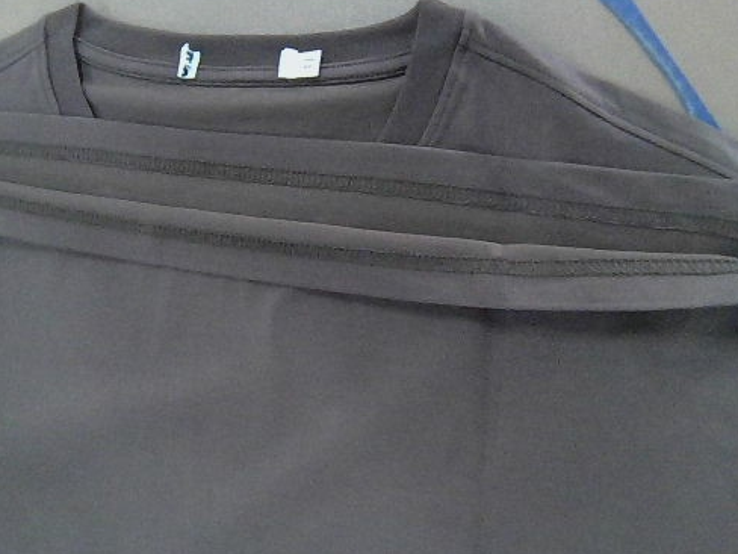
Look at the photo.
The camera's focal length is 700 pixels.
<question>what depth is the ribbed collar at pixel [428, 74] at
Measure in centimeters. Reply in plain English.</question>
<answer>Seen from the camera, the ribbed collar at pixel [428, 74] lies at a depth of 29.6 cm.</answer>
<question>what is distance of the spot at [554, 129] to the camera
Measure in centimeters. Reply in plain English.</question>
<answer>From where the picture was taken, the spot at [554, 129] is about 28.3 cm away.</answer>
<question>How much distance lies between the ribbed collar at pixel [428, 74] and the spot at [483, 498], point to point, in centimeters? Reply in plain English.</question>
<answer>The Euclidean distance from the ribbed collar at pixel [428, 74] to the spot at [483, 498] measures 17.6 cm.</answer>
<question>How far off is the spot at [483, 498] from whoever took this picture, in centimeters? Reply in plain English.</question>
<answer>The depth of the spot at [483, 498] is 28.6 cm.</answer>
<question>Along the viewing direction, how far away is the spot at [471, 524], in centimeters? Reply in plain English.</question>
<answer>Along the camera's viewing axis, the spot at [471, 524] is 28.7 cm out.</answer>
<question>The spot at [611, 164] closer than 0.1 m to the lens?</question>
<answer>Nope</answer>
